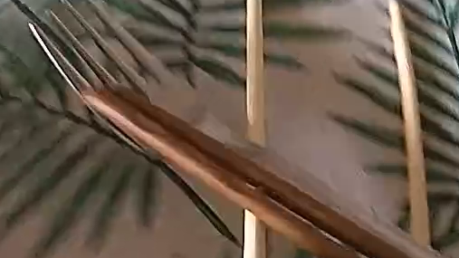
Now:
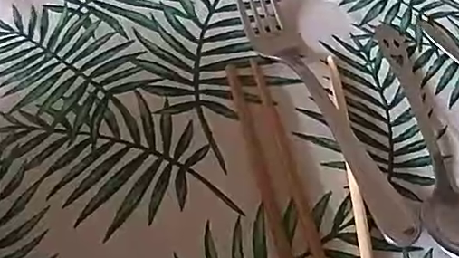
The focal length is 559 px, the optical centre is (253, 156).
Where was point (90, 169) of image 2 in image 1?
[23, 157]
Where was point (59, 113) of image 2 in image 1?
out of view
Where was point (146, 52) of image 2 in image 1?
out of view
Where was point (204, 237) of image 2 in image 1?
out of view
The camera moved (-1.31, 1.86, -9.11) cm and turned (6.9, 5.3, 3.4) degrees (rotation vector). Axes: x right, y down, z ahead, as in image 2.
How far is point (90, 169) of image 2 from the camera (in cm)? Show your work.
Match in image 1: (23, 157)
Lens distortion: too large to triangulate
Estimated depth: about 24.9 cm
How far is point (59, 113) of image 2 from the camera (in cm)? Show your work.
Match in image 1: out of view, so can't triangulate
Estimated depth: about 26.4 cm
